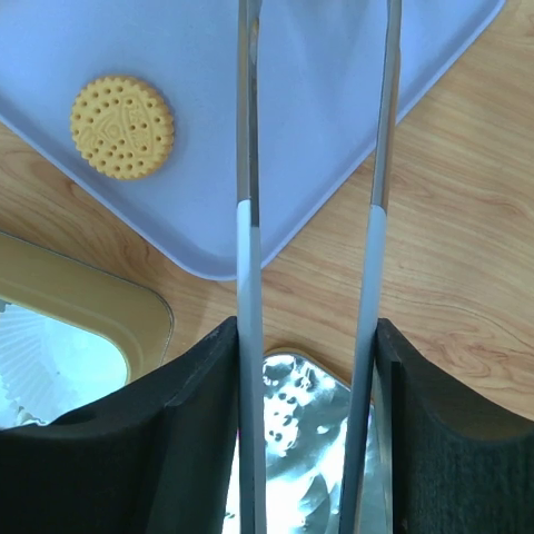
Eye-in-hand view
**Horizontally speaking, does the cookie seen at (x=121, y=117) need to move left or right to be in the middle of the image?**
right

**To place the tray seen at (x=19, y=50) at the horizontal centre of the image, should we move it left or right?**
right

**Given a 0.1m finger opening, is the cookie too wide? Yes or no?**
No

